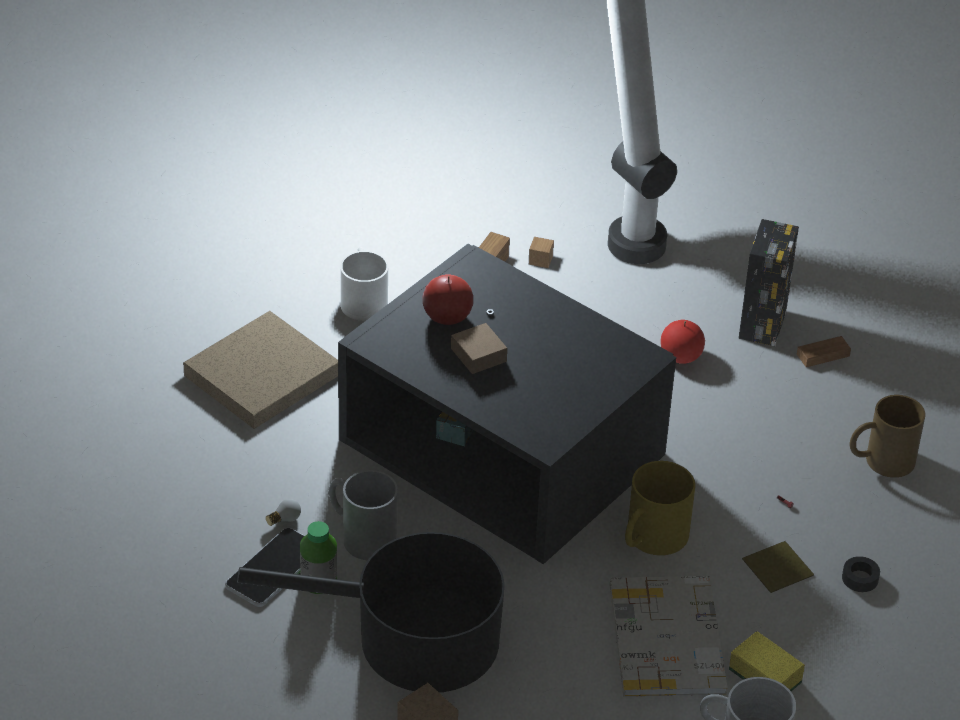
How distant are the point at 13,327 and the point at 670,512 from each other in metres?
1.115

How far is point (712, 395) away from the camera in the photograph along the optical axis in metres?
4.029

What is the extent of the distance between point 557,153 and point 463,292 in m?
0.742

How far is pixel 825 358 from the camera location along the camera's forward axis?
4086mm

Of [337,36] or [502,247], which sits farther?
[337,36]

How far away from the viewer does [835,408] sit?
4016mm

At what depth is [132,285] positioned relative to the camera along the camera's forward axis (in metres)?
4.178

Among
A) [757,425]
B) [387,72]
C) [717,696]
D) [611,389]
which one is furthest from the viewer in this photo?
[387,72]

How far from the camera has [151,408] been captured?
3967mm

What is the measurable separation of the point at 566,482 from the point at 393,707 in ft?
1.350

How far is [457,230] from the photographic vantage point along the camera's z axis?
4308 mm

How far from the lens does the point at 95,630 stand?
3.630m

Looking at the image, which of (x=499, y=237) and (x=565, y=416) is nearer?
(x=565, y=416)

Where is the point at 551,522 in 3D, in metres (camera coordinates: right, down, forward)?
(0.102, 0.233, 3.707)

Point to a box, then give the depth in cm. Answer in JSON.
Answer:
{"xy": [768, 282], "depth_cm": 403.7}

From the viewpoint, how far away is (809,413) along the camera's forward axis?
4.006 m

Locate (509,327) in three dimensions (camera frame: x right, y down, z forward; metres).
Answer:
(0.044, -0.048, 3.831)

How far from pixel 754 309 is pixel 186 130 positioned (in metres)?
1.074
